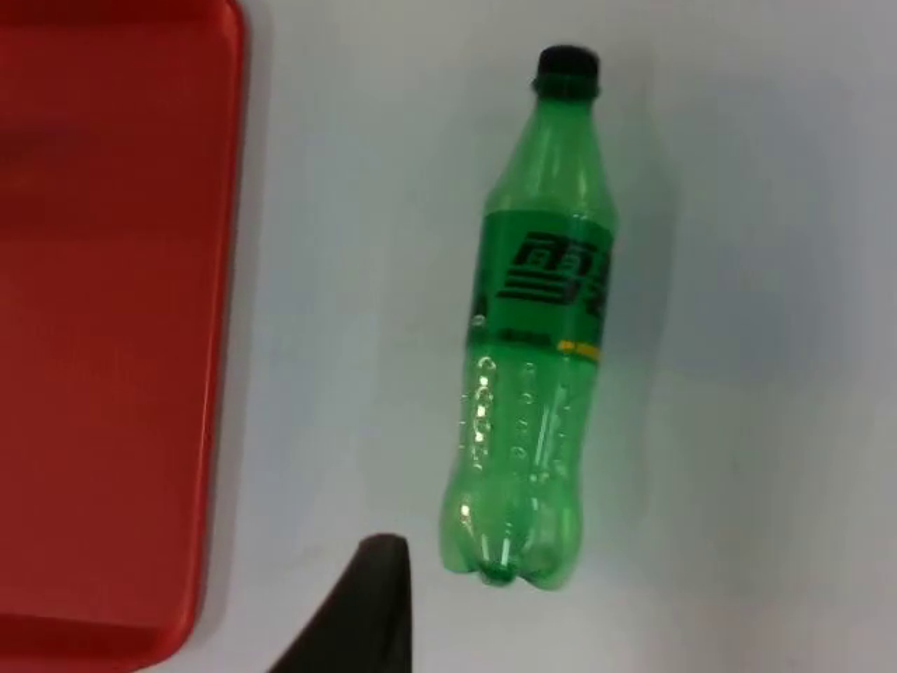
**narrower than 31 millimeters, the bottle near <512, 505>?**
no

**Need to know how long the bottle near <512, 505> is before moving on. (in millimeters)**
232 millimeters

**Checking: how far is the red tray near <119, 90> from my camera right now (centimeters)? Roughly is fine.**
46 centimeters

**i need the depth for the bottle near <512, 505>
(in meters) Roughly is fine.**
0.35 meters

